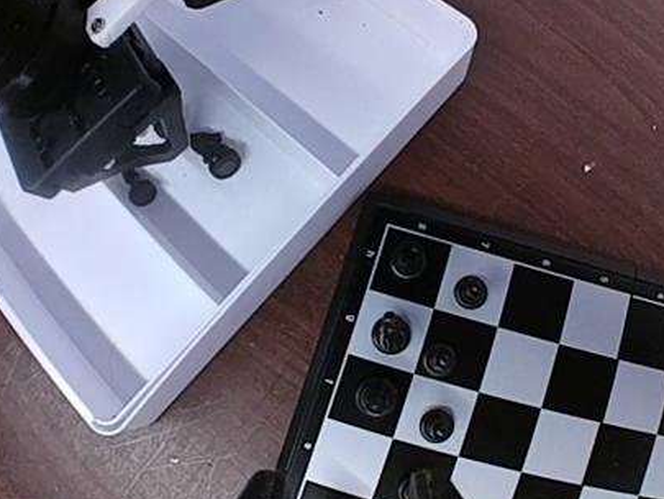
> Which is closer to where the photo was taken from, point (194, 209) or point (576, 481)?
Point (576, 481)
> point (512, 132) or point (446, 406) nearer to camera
Point (446, 406)
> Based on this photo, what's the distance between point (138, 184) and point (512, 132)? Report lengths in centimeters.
20.4 centimeters
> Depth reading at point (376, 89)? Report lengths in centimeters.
29.3 centimeters
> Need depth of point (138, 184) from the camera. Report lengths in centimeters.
28.6 centimeters
